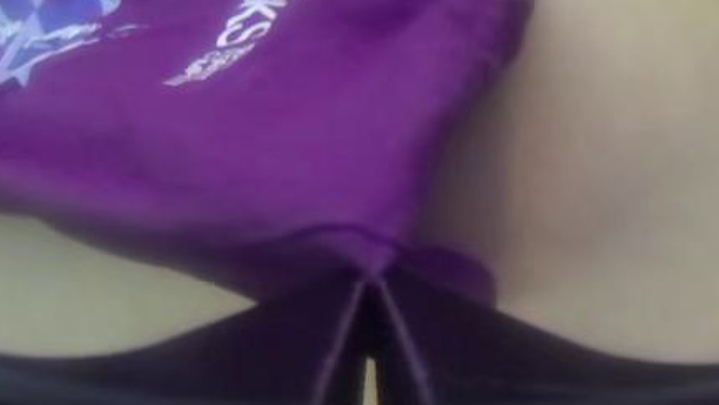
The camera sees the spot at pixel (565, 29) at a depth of 25.7 cm.
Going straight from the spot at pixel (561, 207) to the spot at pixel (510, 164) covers 3.2 cm.
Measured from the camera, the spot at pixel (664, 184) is 24.4 cm away.
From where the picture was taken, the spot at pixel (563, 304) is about 25.9 cm away.
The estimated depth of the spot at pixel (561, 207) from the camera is 25.9 cm.
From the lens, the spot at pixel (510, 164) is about 26.6 cm away.
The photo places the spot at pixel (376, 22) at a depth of 25.6 cm.
